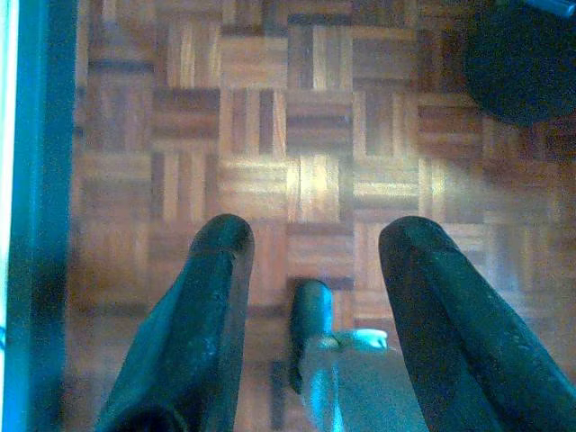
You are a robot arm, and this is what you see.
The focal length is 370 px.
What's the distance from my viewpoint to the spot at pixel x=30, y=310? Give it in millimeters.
about 590 millimeters
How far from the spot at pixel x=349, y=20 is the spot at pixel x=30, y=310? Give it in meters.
about 0.751 meters
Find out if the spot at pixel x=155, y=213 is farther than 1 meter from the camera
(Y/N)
N
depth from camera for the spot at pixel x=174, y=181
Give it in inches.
about 26.2 inches
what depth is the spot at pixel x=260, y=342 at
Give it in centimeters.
about 65.3 centimeters
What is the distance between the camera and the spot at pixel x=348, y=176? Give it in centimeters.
about 67.8 centimeters
